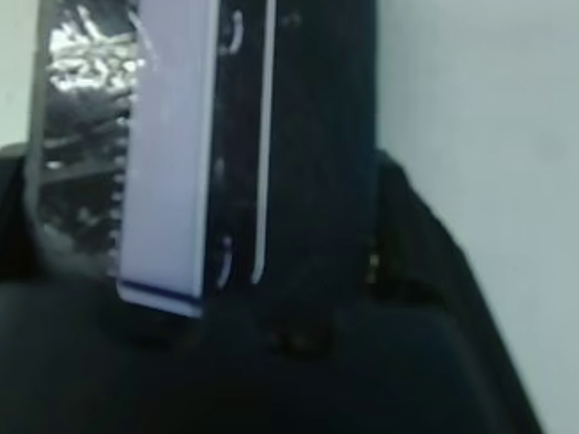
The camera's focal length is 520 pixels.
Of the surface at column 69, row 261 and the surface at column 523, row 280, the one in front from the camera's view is the surface at column 69, row 261.
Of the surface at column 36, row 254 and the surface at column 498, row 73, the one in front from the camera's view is the surface at column 36, row 254.
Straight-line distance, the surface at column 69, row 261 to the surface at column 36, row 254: 0.7 centimeters.
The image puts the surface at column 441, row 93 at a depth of 12.3 centimeters.
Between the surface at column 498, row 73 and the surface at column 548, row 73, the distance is 1.1 centimeters.
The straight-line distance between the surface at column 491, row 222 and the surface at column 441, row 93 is 3.0 centimeters.
